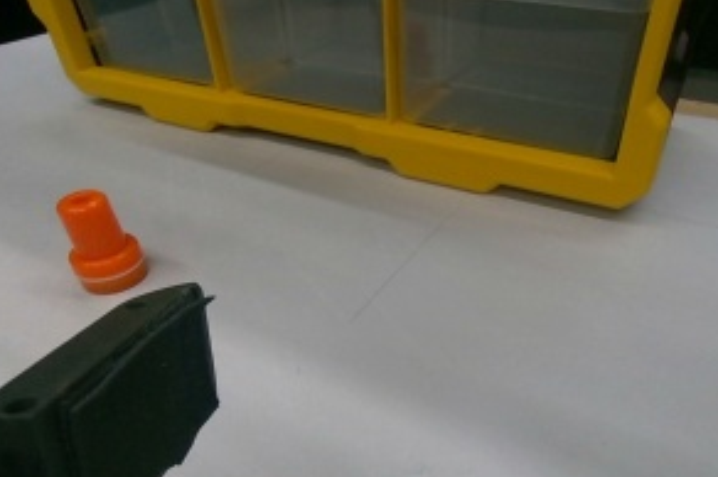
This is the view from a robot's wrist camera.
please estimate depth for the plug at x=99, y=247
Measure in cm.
20.5 cm.
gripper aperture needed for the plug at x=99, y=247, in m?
Just about 0.023 m.
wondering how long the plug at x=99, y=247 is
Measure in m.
It's about 0.039 m long.
